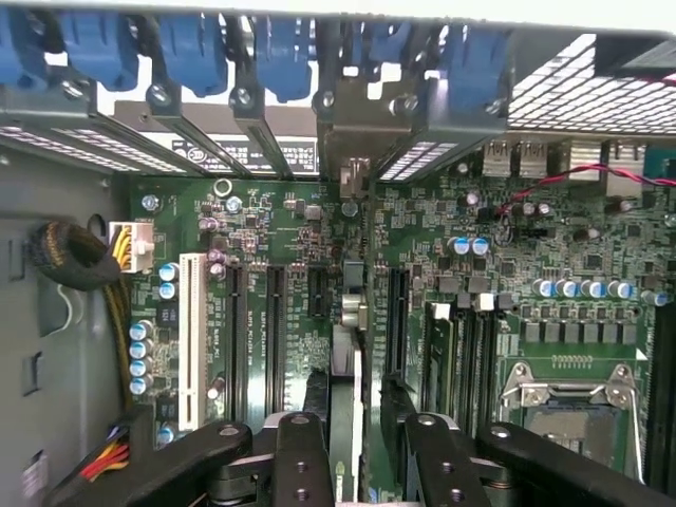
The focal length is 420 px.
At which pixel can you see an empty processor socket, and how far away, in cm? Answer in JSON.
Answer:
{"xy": [571, 395], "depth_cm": 21.8}

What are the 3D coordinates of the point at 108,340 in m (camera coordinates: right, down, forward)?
(-0.112, 0.040, 0.203)

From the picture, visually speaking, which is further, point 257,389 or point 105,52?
point 257,389

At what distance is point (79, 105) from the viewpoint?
0.328ft

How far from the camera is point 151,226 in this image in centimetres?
20.5

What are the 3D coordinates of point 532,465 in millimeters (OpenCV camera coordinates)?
(42, 44, 87)

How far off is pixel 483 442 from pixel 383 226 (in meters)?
0.13

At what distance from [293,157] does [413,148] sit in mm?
54

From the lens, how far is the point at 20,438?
14.8 cm

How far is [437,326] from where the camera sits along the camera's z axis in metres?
0.20

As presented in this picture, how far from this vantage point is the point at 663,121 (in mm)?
159

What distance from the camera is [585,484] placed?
79 mm

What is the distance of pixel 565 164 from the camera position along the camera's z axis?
0.19 meters

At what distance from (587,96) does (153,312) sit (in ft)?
0.68

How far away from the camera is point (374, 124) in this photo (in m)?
0.11

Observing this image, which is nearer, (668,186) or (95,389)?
(95,389)

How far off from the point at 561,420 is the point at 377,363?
0.10m

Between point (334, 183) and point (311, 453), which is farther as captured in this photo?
point (334, 183)

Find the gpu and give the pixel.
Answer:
(346, 364)
